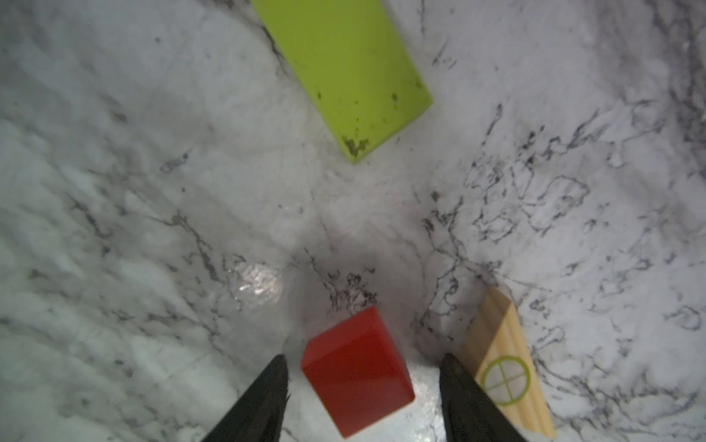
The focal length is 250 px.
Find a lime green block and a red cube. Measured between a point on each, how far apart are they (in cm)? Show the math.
Lime green block: at (337, 39), depth ~ 6.9 cm
Red cube: at (354, 367), depth ~ 8.3 cm
Difference in the image plane ~ 9.3 cm
Depth difference = 8.3 - 6.9 = 1.4 cm
Distance = sqrt(difference in the image plane**2 + depth difference**2) = sqrt(9.3**2 + 1.4**2) = 9.4 cm
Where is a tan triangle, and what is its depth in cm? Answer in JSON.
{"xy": [496, 343], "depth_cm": 8.4}
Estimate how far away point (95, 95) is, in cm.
8.2
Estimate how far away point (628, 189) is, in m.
0.094
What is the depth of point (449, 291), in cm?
9.6
